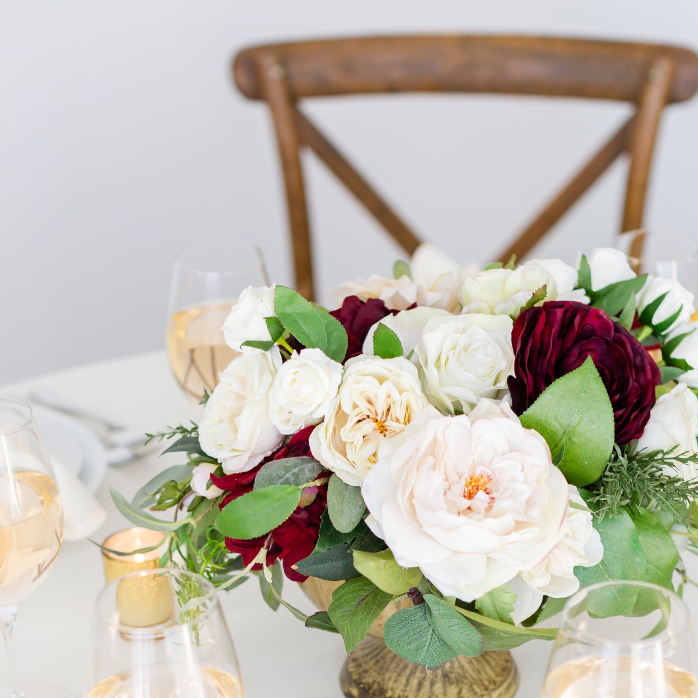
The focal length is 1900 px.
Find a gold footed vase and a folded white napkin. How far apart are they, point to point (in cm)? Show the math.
Gold footed vase: pixel (418, 684), depth ≈ 121.1 cm
Folded white napkin: pixel (77, 505), depth ≈ 138.6 cm
Gap in the image plane ≈ 27.8 cm
Depth gap = 138.6 − 121.1 = 17.5 cm
Total distance = √(gap in the image plane² + depth gap²) = √(27.8² + 17.5²) = 32.8 cm
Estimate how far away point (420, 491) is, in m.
0.999
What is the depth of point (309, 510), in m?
1.092
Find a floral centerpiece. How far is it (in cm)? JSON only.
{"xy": [459, 450], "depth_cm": 100.6}
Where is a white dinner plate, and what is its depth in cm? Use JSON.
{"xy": [72, 445], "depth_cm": 149.6}
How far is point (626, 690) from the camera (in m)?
0.953
